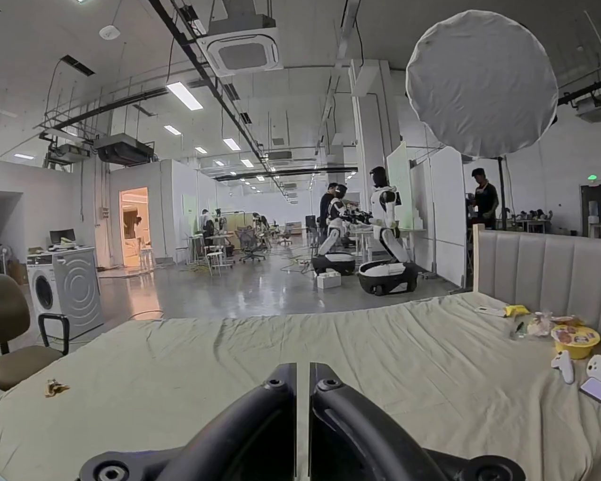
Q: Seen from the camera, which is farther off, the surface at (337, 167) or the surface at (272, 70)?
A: The surface at (337, 167)
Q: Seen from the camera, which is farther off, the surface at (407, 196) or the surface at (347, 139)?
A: The surface at (347, 139)
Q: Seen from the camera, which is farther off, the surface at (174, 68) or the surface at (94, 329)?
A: The surface at (174, 68)
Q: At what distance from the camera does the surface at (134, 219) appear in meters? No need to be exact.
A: 6.7 meters
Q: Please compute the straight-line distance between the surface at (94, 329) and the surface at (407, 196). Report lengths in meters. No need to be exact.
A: 4.6 meters
